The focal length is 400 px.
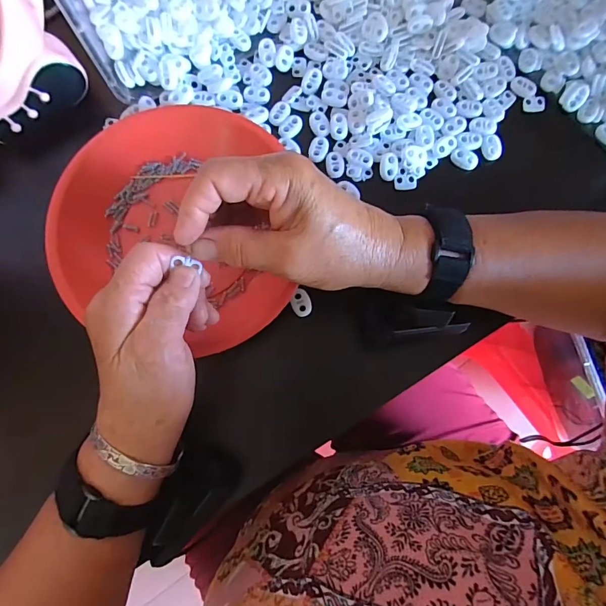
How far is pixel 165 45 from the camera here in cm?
33.0

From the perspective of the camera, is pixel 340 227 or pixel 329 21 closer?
pixel 340 227

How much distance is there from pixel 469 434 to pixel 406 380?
0.118 metres

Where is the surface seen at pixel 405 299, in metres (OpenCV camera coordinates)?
(0.069, -0.002, 0.266)

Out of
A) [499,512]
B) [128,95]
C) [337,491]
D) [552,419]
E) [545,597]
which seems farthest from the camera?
[552,419]

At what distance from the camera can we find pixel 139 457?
21.6 cm

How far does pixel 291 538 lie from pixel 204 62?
0.380 meters

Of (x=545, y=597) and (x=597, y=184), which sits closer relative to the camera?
(x=545, y=597)

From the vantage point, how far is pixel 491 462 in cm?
30.1

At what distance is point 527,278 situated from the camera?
0.246 m

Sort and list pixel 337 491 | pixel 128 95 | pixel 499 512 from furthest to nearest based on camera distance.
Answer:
1. pixel 128 95
2. pixel 337 491
3. pixel 499 512

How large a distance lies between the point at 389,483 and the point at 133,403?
0.170 metres

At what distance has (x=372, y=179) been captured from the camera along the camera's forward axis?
334mm

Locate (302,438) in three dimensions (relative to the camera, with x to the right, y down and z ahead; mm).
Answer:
(0, 113, 330)

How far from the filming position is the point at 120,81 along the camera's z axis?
0.328 metres

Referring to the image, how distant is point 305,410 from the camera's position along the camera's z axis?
0.335 meters

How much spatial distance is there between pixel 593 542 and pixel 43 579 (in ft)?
0.969

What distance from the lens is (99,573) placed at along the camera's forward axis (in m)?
0.243

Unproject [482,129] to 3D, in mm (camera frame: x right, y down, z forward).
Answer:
(153, -148, 338)

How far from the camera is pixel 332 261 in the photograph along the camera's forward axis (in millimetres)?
220

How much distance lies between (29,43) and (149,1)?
9.6 cm

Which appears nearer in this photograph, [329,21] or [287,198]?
[287,198]

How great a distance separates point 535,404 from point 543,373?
4.8cm
